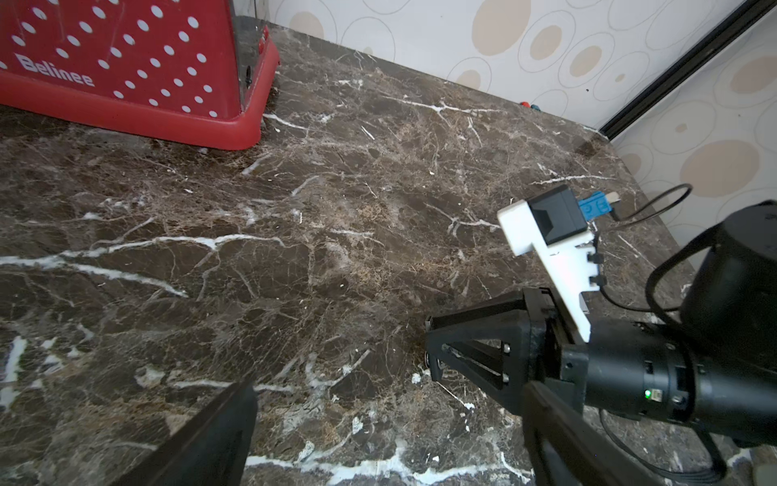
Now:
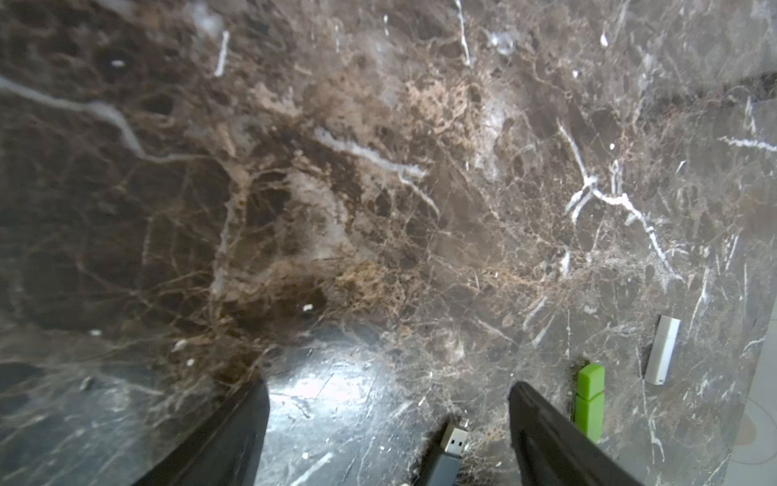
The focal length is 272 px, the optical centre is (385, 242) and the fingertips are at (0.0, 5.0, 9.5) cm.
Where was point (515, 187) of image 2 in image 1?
[415, 229]
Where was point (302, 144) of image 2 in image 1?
[327, 234]
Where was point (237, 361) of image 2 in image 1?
[321, 306]
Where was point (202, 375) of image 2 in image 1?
[310, 312]
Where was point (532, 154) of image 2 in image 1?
[417, 216]
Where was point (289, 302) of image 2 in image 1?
[334, 284]
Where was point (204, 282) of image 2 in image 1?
[306, 280]
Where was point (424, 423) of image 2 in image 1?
[413, 337]
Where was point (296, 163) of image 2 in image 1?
[326, 239]
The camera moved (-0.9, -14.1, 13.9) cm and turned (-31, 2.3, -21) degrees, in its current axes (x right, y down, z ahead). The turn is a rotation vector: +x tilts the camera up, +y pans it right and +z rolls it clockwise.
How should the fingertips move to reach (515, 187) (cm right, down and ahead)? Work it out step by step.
Same point in image 1: (415, 229)
Lens distortion: small
With the camera's turn undone = (415, 229) rotated by (31, -2.3, 21) degrees = (442, 78)
Shift in y = 78 - 187 = -109 px
Pixels from centre = 78 - 242 = -164 px
Depth = (focal length * move down - pixels from centre * move ahead) / shift = (272 * (-14.1) - (-164) * 13.9) / (-109) = (-3835.2 - (-2279.6)) / (-109) = -1555.6 / (-109) = 14.3 cm
Right of the camera ~ 6.9 cm
Down from the camera ~ -2.7 cm
From the fingertips = (right, down, depth) - fingertips = (6.9, -2.7, 14.3) - (0.0, 5.0, 9.5) = (6.9, -7.7, 4.8) cm
Would the fingertips close on that exact spot? no
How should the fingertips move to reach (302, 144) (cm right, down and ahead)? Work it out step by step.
Same point in image 1: (327, 234)
Lens distortion: small
With the camera's turn undone = (327, 234) rotated by (31, -2.3, 21) degrees = (341, 40)
Shift in y = 40 - 144 = -104 px
Pixels from centre = 40 - 242 = -202 px
Depth = (focal length * move down - pixels from centre * move ahead) / shift = (272 * (-14.1) - (-202) * 13.9) / (-104) = (-3835.2 - (-2807.8)) / (-104) = -1027.4 / (-104) = 9.9 cm
Right of the camera ~ -3.0 cm
Down from the camera ~ -3.3 cm
From the fingertips = (right, down, depth) - fingertips = (-3.0, -3.3, 9.9) - (0.0, 5.0, 9.5) = (-3.0, -8.3, 0.4) cm
Would the fingertips close on that exact spot? no
